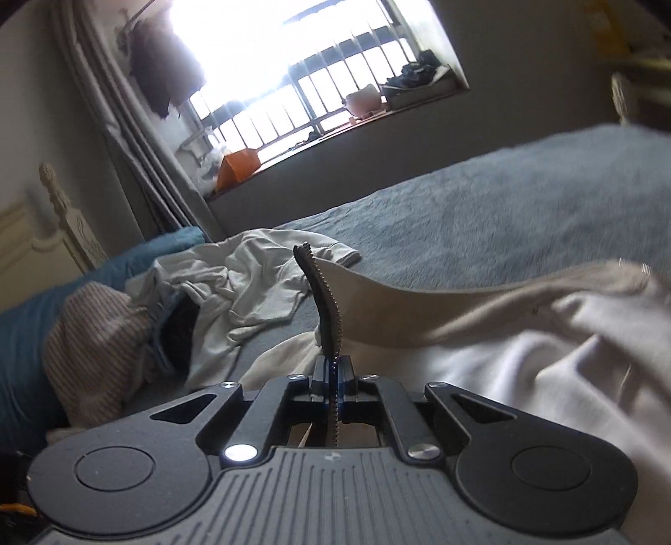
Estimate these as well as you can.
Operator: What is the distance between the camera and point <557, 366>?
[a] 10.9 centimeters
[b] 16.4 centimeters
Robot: [b] 16.4 centimeters
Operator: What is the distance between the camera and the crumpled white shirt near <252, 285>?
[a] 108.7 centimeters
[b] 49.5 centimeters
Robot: [b] 49.5 centimeters
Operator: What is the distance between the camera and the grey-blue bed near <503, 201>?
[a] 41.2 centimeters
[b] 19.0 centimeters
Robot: [a] 41.2 centimeters
